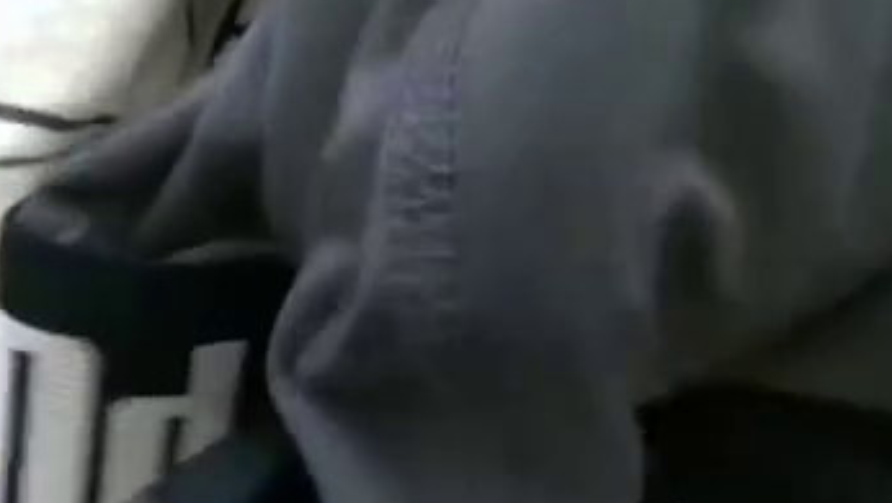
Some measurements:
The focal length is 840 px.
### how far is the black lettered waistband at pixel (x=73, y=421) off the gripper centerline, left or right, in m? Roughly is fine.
0.05 left

